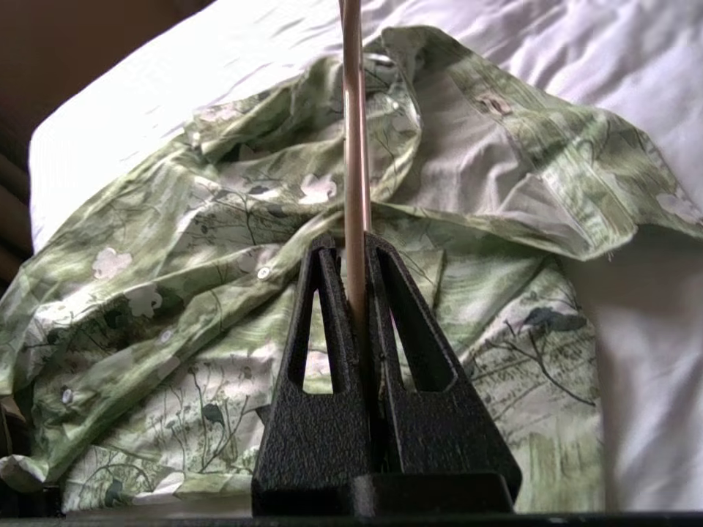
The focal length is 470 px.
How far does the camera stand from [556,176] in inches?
14.64

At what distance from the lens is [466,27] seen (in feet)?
1.706

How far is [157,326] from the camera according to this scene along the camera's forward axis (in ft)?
1.364

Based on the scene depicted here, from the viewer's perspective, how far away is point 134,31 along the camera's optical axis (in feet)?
4.743

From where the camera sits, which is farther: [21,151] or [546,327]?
[21,151]

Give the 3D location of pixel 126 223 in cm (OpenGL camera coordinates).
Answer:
(-25.2, 4.5, -50.4)

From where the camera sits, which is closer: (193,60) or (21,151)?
(193,60)

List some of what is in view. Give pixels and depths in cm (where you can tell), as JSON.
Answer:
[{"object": "shirt", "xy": [254, 242], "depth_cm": 45.1}, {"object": "hanger", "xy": [353, 146]}]

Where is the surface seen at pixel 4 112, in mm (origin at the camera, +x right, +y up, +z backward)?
(-1025, 447, -1293)

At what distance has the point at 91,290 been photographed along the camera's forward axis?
1.499 ft

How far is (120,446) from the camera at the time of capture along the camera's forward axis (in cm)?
36.3

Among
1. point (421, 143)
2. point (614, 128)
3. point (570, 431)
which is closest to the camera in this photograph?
point (570, 431)

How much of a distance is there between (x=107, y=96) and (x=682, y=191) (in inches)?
29.83

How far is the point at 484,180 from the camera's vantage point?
1.294 feet

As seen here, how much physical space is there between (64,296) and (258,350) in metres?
0.241

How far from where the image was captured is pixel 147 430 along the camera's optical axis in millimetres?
360

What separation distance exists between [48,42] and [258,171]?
1267 mm

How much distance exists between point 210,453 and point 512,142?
34.1cm
